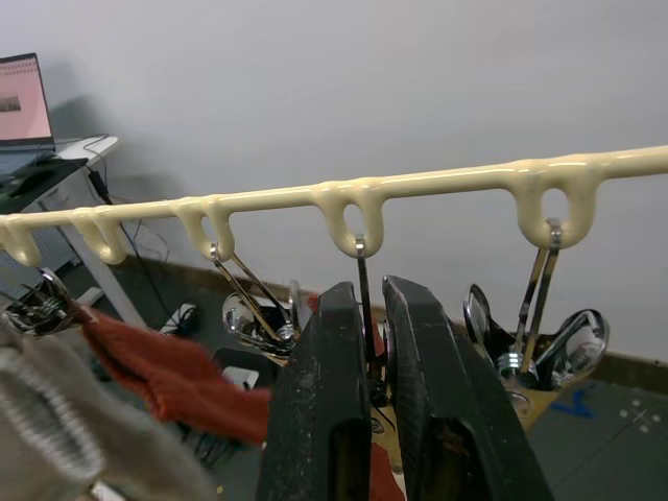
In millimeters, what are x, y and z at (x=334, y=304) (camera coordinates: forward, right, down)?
(84, 0, 12)

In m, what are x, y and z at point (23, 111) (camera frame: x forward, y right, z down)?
(1.084, -0.837, -0.370)

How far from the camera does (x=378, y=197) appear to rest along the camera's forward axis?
0.11 m

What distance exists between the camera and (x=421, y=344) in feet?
0.23

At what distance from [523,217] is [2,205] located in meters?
1.10

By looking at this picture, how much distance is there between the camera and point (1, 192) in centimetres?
92.3

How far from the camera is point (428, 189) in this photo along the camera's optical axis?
105mm

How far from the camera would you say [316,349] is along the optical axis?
0.232 ft

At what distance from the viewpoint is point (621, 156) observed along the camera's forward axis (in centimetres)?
9.7

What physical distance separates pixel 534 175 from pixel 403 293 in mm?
43

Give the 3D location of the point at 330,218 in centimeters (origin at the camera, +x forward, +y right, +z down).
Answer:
(11.2, -0.1, -0.8)

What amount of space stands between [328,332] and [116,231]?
0.12 metres

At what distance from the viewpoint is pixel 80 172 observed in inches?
42.40

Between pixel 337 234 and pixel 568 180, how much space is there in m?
0.06

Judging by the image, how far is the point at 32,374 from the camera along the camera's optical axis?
16.9cm

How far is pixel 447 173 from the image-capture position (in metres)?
0.10
